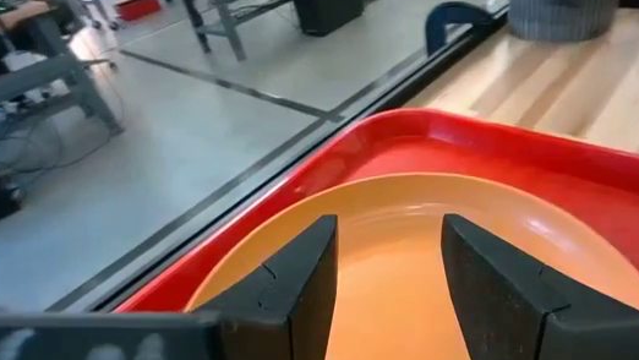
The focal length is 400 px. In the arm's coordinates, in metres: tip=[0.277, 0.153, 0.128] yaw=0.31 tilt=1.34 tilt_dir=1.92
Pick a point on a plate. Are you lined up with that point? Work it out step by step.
Plate: pixel (393, 206)
Spot straight below the gripper: below the image
Offset right in the image ≈ -0.005 m
Offset up in the image ≈ 0.146 m
Image right, in the arm's axes = (cos(yaw), sin(yaw)) = (cos(0.31), sin(0.31)) = (0.952, 0.305)
Image up, in the arm's axes = (-sin(yaw), cos(yaw)) = (-0.305, 0.952)
Move = offset right · image right + offset up · image up = -0.005 · (0.952, 0.305) + 0.146 · (-0.305, 0.952) = (-0.049, 0.137) m
New position = tip + move = (0.277, 0.153) + (-0.049, 0.137) = (0.228, 0.290) m
Distance to move = √((-0.049)² + 0.137²) = 0.145 m
Lined up (within 0.02 m)? 0.145 ≥ 0.02, so no
